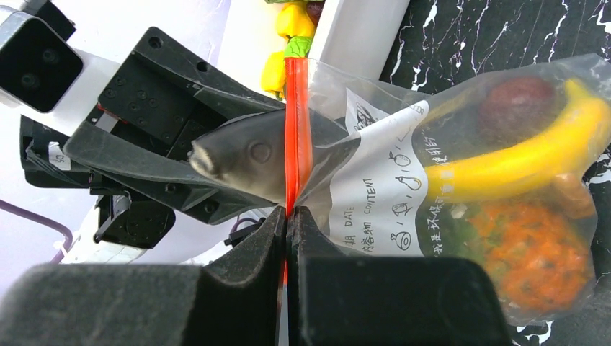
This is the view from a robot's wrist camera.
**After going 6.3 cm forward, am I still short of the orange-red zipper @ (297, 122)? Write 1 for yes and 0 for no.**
0

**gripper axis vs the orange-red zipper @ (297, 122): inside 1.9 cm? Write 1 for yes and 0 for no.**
0

